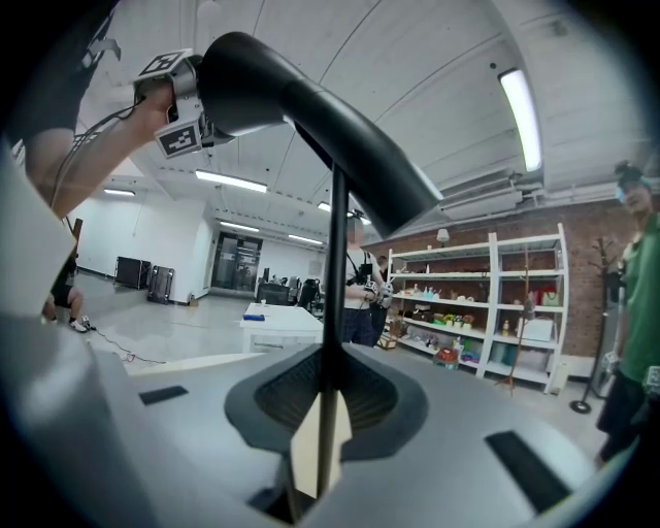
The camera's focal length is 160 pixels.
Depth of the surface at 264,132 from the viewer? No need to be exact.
60 in.

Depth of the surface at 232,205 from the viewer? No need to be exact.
146 in.

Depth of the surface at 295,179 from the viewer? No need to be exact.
102 in.

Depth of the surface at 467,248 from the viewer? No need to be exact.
74 in.

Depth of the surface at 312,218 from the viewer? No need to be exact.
166 in.

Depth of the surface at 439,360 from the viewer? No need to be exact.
56 in.

